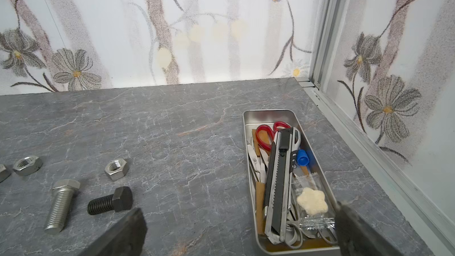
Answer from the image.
[request] Left or right: where is the silver screw at 64,188 relative to the jaws?
[reply] Left
[request] how far left or right do the fingers have to go to be in line with the silver nut at 26,166
I need it in cm.
[reply] Left: 27.8 cm
[request] How far sideways must you move the gripper to be aligned with the black screw at 117,201, in cm?
[reply] Left: 12.8 cm
[request] What advance is still needed to bring the fingertips level with the black screw at 117,201, in cm?
[reply] 8.2 cm
[request] How far from the camera would you say the silver nut at 26,166 is, in cm?
[reply] 25.4 cm
